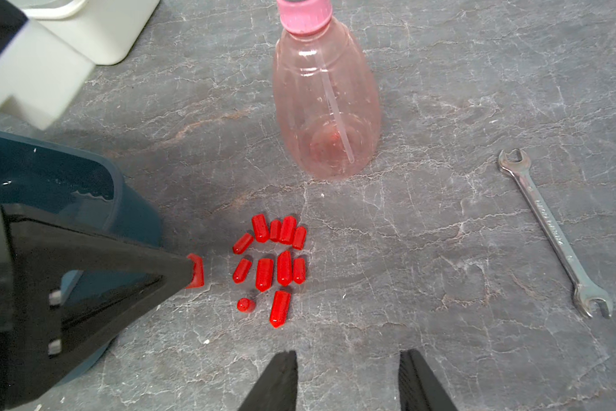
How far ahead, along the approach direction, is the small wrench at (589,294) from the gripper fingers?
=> That'd be 3.8 inches.
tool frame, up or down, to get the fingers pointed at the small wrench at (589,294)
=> To aim directly at the small wrench at (589,294), the end effector must shift, in its own frame, down.
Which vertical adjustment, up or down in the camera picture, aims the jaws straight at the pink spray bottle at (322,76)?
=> Go up.
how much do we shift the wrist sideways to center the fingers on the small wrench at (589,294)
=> Looks like 6.7 inches right.
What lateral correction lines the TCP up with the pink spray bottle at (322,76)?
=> 0.7 inches left to line up with the pink spray bottle at (322,76).
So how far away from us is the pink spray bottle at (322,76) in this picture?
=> The pink spray bottle at (322,76) sits about 7.5 inches away.
